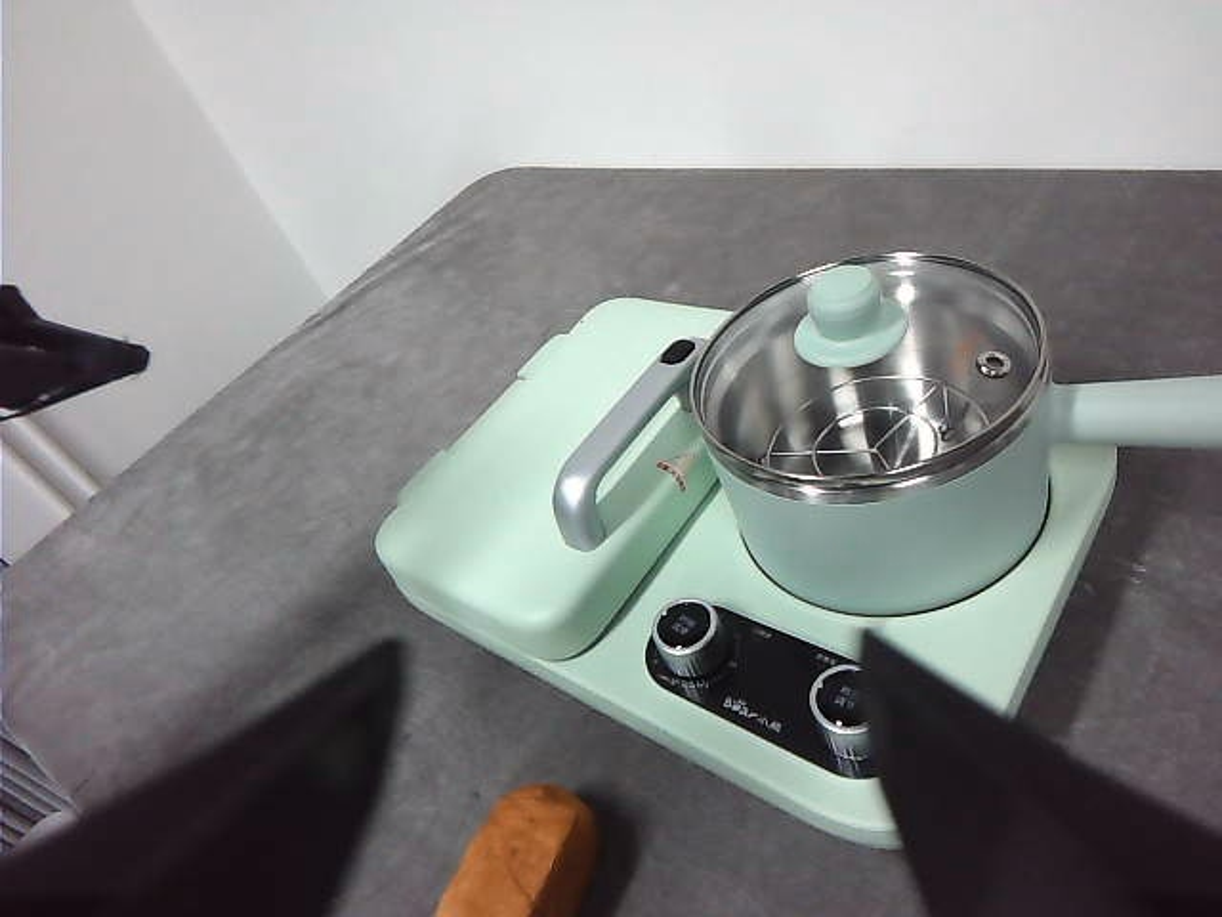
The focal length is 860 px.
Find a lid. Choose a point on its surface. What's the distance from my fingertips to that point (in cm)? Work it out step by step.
Where the fingertips would meet: at (633, 662), depth ≈ 12.3 cm
Lid: at (881, 373), depth ≈ 37.9 cm
Ahead = object depth - fingertip depth = 37.9 - 12.3 = 25.6 cm
Right of the fingertips ≈ 11.1 cm
Down from the fingertips ≈ -6.6 cm
Total distance = √(ahead² + right² + down²) = √(25.6² + 11.1² + (-6.6)²) = 28.7 cm
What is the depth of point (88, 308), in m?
1.25
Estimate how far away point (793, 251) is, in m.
0.75
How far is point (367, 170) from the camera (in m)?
1.32
